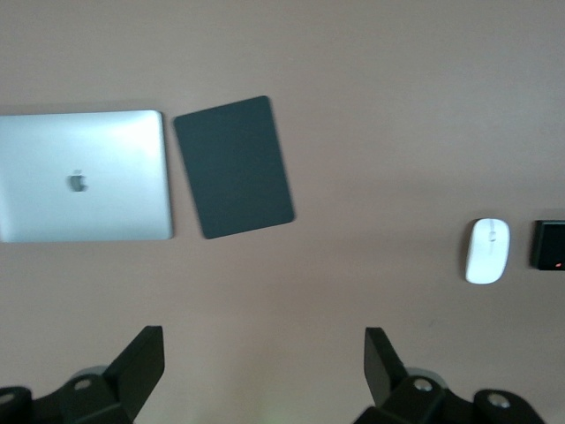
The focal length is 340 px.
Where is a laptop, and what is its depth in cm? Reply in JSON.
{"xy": [83, 176], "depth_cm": 56.2}
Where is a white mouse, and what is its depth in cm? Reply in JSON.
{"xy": [489, 243], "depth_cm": 55.4}
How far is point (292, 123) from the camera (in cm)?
54.5
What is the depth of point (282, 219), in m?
0.576
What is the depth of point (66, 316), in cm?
62.2
